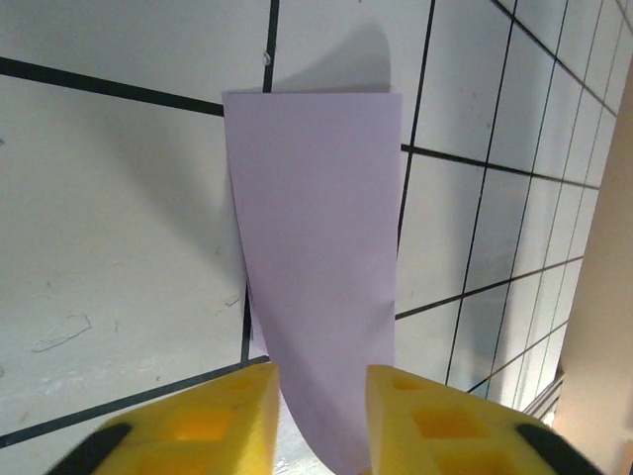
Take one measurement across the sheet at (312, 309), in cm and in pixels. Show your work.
Physical span: about 16.9 cm
Edge pixels: (312, 94), (312, 449)
Span in pixels = 449 - 94 = 355 px
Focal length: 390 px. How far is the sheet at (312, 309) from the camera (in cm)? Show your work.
Distance from the camera = focal length * physical span / span in pixels = 390 * 16.9 / 355 = 18.6 cm
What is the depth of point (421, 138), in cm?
22.0
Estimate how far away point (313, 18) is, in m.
0.152
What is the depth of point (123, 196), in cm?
11.7
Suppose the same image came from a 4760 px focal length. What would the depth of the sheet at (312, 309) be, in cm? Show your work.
Distance from the camera = focal length * physical span / span in pixels = 4760 * 16.9 / 355 = 226.6 cm
